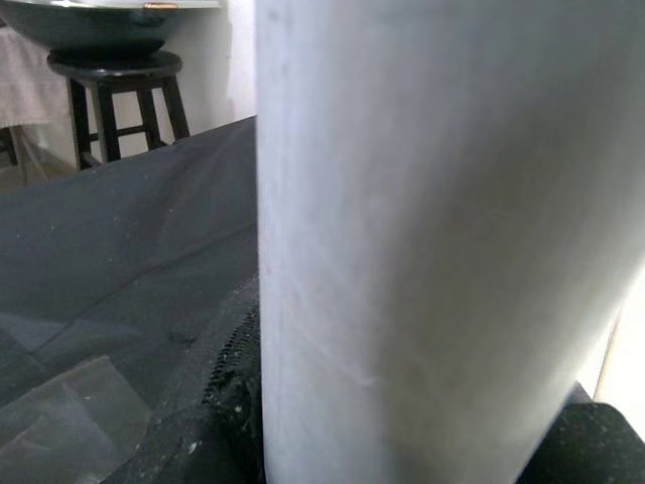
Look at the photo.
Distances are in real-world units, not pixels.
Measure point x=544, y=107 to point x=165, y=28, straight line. approx. 37.8 inches
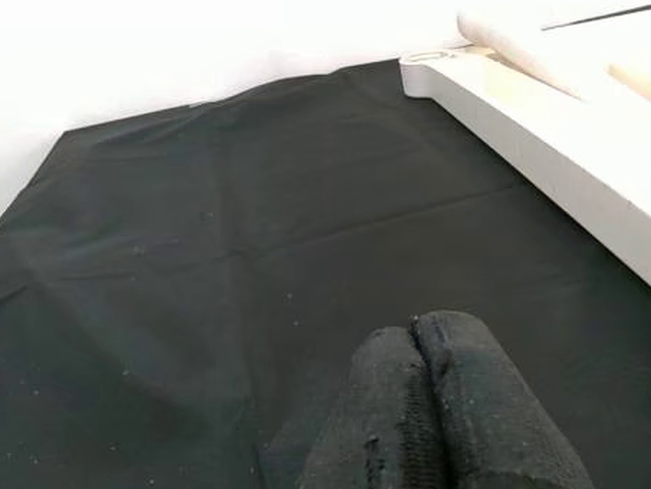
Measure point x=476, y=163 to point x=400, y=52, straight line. approx. 12.2 inches
